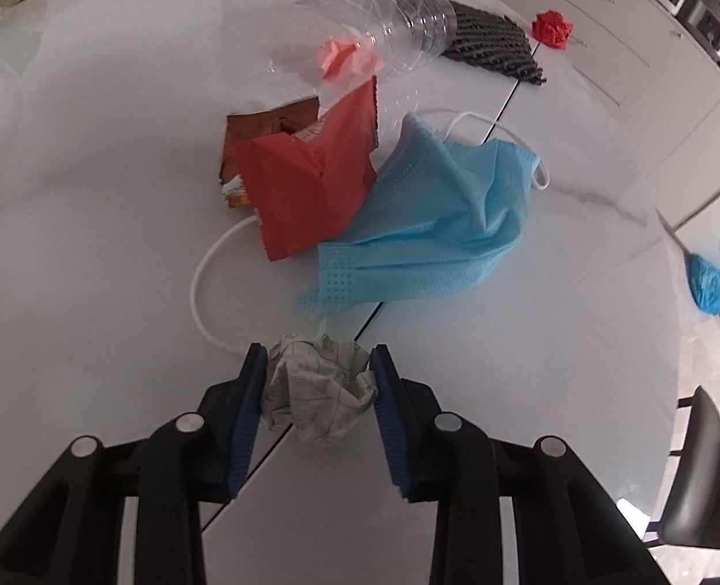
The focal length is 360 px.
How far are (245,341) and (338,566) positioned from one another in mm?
97

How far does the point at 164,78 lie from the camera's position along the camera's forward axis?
169 millimetres

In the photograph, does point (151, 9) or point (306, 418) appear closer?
point (306, 418)

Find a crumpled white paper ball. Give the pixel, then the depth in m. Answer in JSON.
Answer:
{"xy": [318, 394], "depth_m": 0.101}

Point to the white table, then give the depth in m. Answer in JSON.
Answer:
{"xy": [34, 273], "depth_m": 0.113}

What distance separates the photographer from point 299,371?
0.102m

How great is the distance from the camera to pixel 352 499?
0.383 ft

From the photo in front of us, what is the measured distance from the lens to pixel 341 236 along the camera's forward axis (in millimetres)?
133

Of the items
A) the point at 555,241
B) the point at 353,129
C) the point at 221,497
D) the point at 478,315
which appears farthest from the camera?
the point at 555,241

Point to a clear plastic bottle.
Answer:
(380, 36)

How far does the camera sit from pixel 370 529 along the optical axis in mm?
114

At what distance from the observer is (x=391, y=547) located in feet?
0.368

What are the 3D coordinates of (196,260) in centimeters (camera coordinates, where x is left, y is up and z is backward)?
(6.7, 1.3, -13.5)

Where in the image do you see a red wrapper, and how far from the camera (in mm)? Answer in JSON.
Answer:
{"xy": [311, 186], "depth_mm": 117}

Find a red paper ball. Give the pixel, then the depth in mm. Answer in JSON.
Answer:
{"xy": [553, 29], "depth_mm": 287}

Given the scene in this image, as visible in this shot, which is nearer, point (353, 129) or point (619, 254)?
point (353, 129)

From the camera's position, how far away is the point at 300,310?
138 mm

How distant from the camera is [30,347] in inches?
4.03

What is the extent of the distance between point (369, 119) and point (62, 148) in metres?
0.174

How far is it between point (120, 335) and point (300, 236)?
83 millimetres

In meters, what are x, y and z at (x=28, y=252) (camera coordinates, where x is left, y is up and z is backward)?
(0.159, 0.017, -0.115)

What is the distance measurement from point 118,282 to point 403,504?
0.147 m

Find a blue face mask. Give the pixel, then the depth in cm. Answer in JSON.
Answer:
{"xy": [427, 237], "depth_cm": 13.4}
